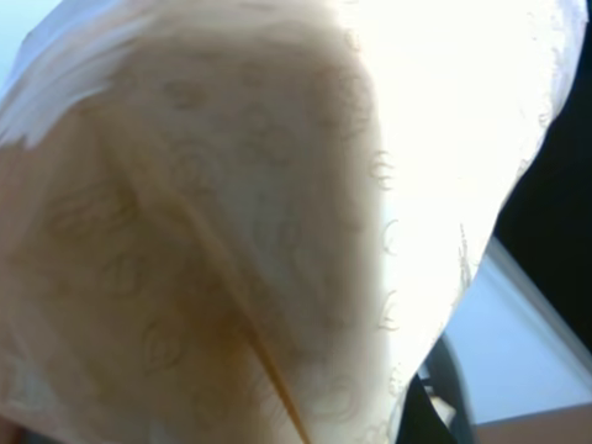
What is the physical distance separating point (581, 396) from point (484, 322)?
36.4cm

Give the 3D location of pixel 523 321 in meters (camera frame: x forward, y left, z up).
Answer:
(0.598, -0.346, -0.151)

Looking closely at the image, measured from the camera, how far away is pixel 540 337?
630mm

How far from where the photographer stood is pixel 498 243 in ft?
1.790

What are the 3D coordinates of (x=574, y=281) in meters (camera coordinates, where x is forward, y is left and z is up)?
(0.590, -0.418, -0.090)

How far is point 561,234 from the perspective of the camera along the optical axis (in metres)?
0.531

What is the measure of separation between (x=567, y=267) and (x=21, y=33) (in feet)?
2.306

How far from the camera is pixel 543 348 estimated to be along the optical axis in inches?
25.73

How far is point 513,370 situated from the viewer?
71.0cm

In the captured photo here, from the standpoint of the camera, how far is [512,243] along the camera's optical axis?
1.795ft

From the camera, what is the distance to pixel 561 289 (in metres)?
0.602

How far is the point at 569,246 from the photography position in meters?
0.542

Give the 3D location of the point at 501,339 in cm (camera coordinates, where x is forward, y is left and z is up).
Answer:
(63.7, -33.2, -19.0)

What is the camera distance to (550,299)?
62.6 cm
